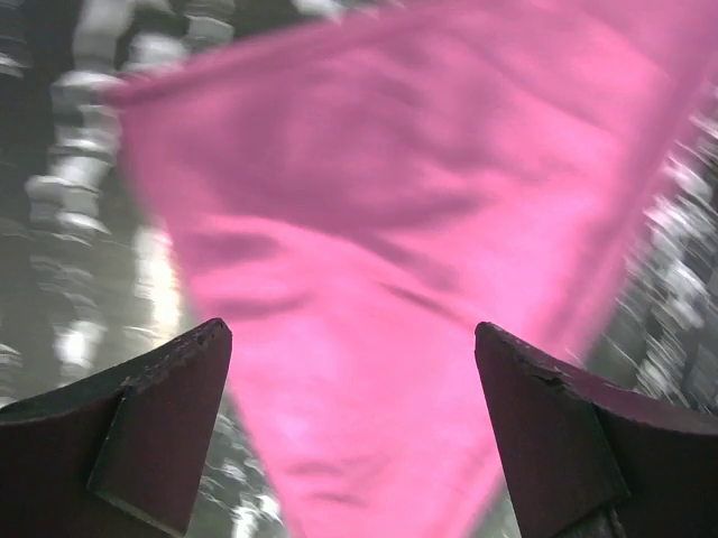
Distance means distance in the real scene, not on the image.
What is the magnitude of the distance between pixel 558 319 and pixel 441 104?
0.580 feet

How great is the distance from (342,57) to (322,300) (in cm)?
14.2

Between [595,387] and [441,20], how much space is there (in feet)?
0.77

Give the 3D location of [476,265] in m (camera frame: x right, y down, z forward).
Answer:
(0.078, -0.005, 0.294)

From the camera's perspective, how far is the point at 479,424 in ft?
1.07

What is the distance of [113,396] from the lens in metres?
0.08

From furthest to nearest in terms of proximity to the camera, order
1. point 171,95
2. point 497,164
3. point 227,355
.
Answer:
point 497,164 > point 171,95 > point 227,355

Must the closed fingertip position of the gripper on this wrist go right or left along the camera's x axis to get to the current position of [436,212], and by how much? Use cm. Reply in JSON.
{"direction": "right", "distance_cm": 5.1}

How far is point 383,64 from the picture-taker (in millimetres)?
250

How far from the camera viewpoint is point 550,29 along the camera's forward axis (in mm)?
269

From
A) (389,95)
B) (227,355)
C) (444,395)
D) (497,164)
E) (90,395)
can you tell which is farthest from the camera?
(444,395)

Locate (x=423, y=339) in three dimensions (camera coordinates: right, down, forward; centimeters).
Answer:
(4.3, 4.5, 29.8)

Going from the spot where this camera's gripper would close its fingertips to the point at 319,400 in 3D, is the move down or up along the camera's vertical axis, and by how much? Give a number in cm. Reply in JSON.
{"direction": "down", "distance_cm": 6.5}

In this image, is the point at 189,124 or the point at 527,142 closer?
the point at 189,124

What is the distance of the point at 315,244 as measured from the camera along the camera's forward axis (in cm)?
26.5

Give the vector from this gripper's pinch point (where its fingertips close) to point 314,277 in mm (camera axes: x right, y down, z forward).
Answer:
(-26, -17, 120)

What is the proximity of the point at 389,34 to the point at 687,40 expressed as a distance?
0.21m

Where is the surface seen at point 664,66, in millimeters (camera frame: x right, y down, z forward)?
(207, -141, 295)

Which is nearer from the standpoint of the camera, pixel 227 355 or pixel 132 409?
pixel 132 409

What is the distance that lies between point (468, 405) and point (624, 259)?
0.523 ft

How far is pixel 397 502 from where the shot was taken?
324 millimetres

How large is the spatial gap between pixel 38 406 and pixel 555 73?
31.0cm

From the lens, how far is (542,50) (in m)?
0.27

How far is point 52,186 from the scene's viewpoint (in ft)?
0.74

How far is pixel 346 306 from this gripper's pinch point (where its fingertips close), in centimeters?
13.0

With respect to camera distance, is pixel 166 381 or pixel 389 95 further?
pixel 389 95

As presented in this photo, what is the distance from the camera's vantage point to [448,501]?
336 millimetres
